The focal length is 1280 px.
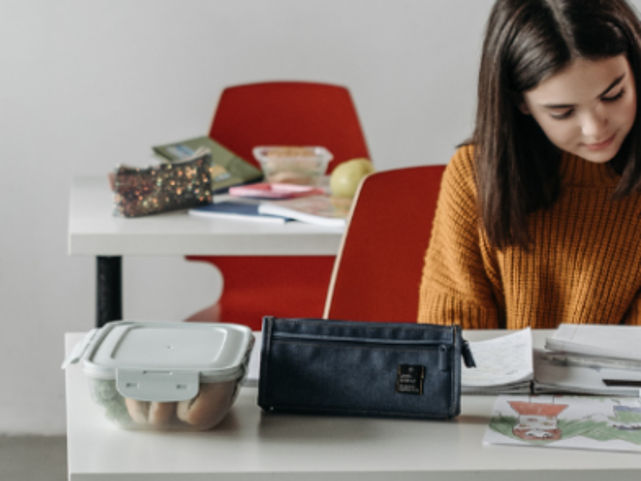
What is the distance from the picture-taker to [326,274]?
8.93ft

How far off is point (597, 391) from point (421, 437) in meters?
0.25

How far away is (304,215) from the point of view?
223cm

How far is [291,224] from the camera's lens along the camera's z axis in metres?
2.21

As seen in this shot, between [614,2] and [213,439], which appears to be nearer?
[213,439]

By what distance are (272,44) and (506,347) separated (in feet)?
5.91

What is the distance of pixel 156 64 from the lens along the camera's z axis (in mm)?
3141

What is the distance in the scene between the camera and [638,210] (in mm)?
1748

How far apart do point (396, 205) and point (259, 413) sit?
721 mm

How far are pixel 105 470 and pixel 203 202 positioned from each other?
1.23 metres

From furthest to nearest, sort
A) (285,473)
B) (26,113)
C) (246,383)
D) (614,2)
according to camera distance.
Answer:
(26,113) → (614,2) → (246,383) → (285,473)

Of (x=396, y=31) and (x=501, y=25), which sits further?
(x=396, y=31)

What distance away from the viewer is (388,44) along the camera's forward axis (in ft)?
10.5

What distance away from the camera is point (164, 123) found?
3175mm

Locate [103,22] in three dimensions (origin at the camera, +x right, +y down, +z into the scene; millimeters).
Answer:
(-535, -539, 3101)

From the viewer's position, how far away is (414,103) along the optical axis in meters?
3.25

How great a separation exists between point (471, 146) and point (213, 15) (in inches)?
59.7

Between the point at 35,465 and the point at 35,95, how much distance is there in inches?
35.5

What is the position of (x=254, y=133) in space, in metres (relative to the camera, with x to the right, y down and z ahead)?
(-0.15, -0.24, 2.87)

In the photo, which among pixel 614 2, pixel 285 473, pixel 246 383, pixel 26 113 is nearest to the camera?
pixel 285 473

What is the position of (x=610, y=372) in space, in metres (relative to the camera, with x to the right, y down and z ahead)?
(0.32, 0.14, 1.44)

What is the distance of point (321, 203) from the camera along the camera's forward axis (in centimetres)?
233

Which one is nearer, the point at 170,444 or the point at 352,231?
the point at 170,444
